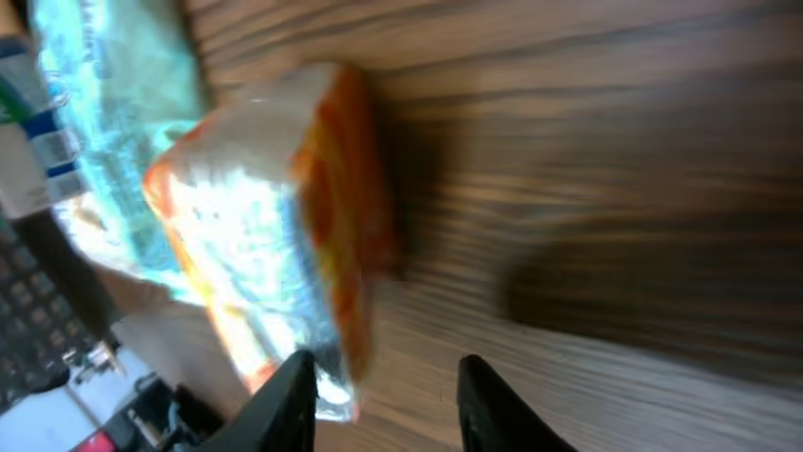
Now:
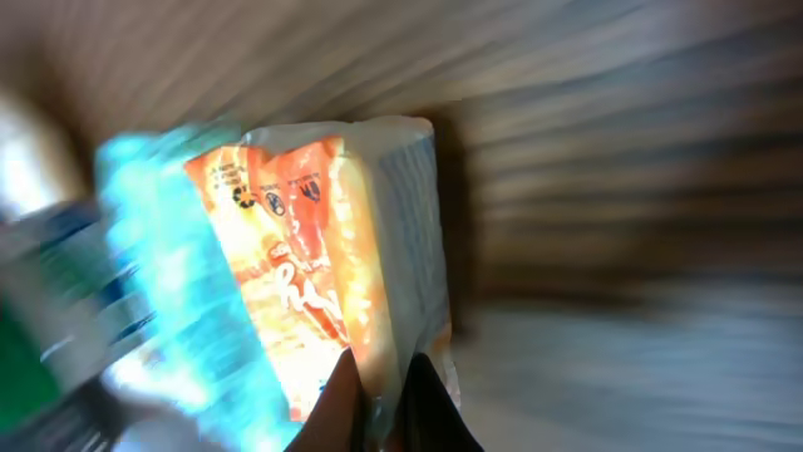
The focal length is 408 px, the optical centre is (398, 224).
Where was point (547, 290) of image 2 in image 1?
[422, 94]
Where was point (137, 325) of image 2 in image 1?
[71, 165]
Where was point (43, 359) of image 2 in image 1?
out of view
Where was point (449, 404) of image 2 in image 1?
on the gripper
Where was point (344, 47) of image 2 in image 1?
out of view
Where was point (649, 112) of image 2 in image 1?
out of view
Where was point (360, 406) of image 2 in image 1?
on the gripper
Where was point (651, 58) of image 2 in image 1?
out of view
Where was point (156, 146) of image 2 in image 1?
out of view
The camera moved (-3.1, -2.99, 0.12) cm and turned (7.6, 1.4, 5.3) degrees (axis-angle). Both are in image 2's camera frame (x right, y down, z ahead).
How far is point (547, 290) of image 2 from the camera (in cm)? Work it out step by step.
Match in image 1: (422, 94)
Lens distortion: small
Without the rotation = (422, 94) rotated by (-7.6, -1.4, -5.3) degrees = (402, 150)
Parallax in x = 402 - 547 = -145 px
Pixels from centre = 402 - 398 = 4 px
Depth = (focal length * move right - pixels from centre * move ahead) / parallax = (408 * (-3.1) - 4 * 0.12) / (-145) = (-1264.8 - 0.48) / (-145) = -1265.28 / (-145) = 8.7 cm
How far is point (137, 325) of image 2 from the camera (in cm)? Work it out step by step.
Match in image 1: (71, 165)
Lens distortion: small
Without the rotation = (71, 165) rotated by (-7.6, -1.4, -5.3) degrees = (55, 250)
Parallax in x = 55 - 137 = -82 px
Pixels from centre = 55 - 398 = -343 px
Depth = (focal length * move right - pixels from centre * move ahead) / parallax = (408 * (-3.1) - (-343) * 0.12) / (-82) = (-1264.8 - (-41.16)) / (-82) = -1223.64 / (-82) = 14.9 cm
